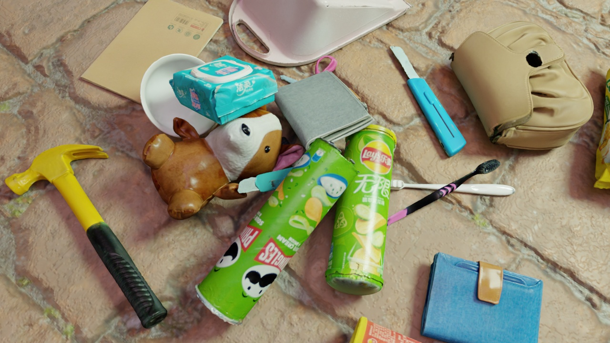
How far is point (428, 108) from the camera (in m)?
0.67
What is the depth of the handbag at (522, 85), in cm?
63.8
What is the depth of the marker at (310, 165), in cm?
62.1
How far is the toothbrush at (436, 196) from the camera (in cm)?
59.4
